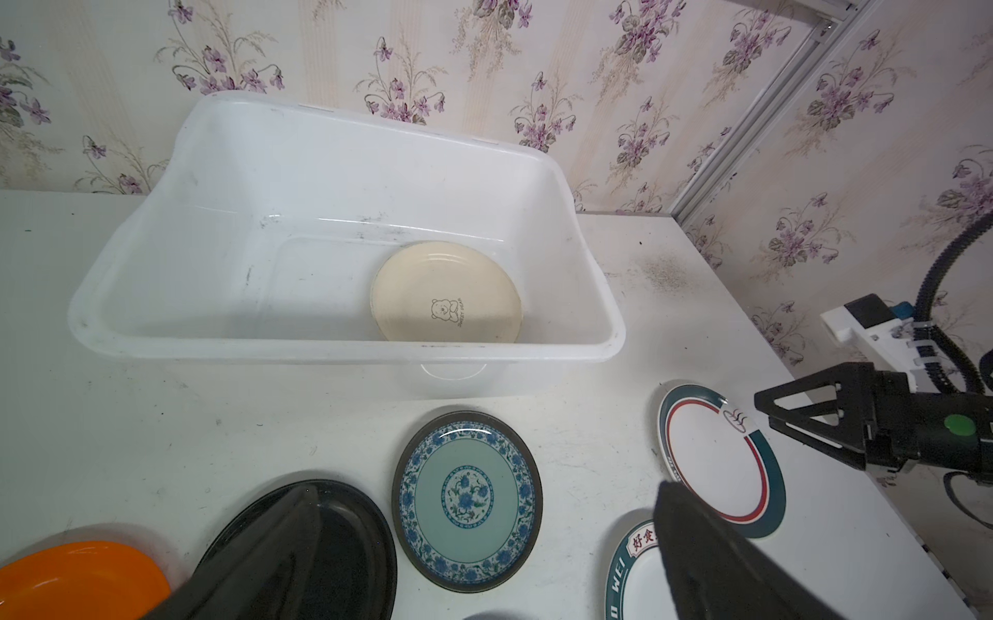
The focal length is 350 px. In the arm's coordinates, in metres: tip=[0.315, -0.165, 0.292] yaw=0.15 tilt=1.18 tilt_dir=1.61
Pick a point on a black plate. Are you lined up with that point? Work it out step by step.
Black plate: pixel (349, 590)
Spot straight below the gripper: (407, 578)
Gap right in the picture ≈ -0.046 m
Gap up in the picture ≈ -0.008 m
Picture right, in the arm's axes = (cos(yaw), sin(yaw)) = (cos(0.15), sin(0.15)) = (0.989, 0.149)
Picture up, in the arm's axes = (-sin(yaw), cos(yaw)) = (-0.149, 0.989)
Move = gap right * picture right + gap up * picture up = -0.046 * (0.989, 0.149) + (-0.008) * (-0.149, 0.989) = (-0.044, -0.015) m
Target = tip + move = (0.315, -0.165) + (-0.044, -0.015) = (0.271, -0.180) m
Distance to move = sqrt((-0.044)^2 + (-0.015)^2) = 0.046 m
Lined up (within 0.02 m)? 0.046 >= 0.02, so no
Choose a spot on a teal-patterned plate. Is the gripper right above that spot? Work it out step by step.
Teal-patterned plate: pixel (467, 483)
Spot straight below the gripper: (407, 578)
Gap right in the picture ≈ 0.049 m
Gap up in the picture ≈ 0.075 m
Picture right, in the arm's axes = (cos(yaw), sin(yaw)) = (cos(0.15), sin(0.15)) = (0.989, 0.149)
Picture up, in the arm's axes = (-sin(yaw), cos(yaw)) = (-0.149, 0.989)
Move = gap right * picture right + gap up * picture up = 0.049 * (0.989, 0.149) + 0.075 * (-0.149, 0.989) = (0.037, 0.081) m
Target = tip + move = (0.315, -0.165) + (0.037, 0.081) = (0.352, -0.084) m
Distance to move = sqrt(0.037^2 + 0.081^2) = 0.089 m
Lined up (within 0.02 m)? 0.089 >= 0.02, so no
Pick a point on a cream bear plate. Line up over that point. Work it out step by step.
Cream bear plate: pixel (442, 291)
Spot straight below the gripper: (407, 578)
Gap right in the picture ≈ 0.000 m
Gap up in the picture ≈ 0.289 m
Picture right, in the arm's axes = (cos(yaw), sin(yaw)) = (cos(0.15), sin(0.15)) = (0.989, 0.149)
Picture up, in the arm's axes = (-sin(yaw), cos(yaw)) = (-0.149, 0.989)
Move = gap right * picture right + gap up * picture up = 0.000 * (0.989, 0.149) + 0.289 * (-0.149, 0.989) = (-0.043, 0.286) m
Target = tip + move = (0.315, -0.165) + (-0.043, 0.286) = (0.272, 0.121) m
Distance to move = sqrt((-0.043)^2 + 0.286^2) = 0.289 m
Already lined up (within 0.02 m)? 0.289 >= 0.02, so no
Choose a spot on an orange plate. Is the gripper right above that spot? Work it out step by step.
Orange plate: pixel (94, 579)
Spot straight below the gripper: (407, 578)
Gap right in the picture ≈ -0.219 m
Gap up in the picture ≈ -0.005 m
Picture right, in the arm's axes = (cos(yaw), sin(yaw)) = (cos(0.15), sin(0.15)) = (0.989, 0.149)
Picture up, in the arm's axes = (-sin(yaw), cos(yaw)) = (-0.149, 0.989)
Move = gap right * picture right + gap up * picture up = -0.219 * (0.989, 0.149) + (-0.005) * (-0.149, 0.989) = (-0.216, -0.038) m
Target = tip + move = (0.315, -0.165) + (-0.216, -0.038) = (0.099, -0.203) m
Distance to move = sqrt((-0.216)^2 + (-0.038)^2) = 0.219 m
Lined up (within 0.02 m)? 0.219 >= 0.02, so no
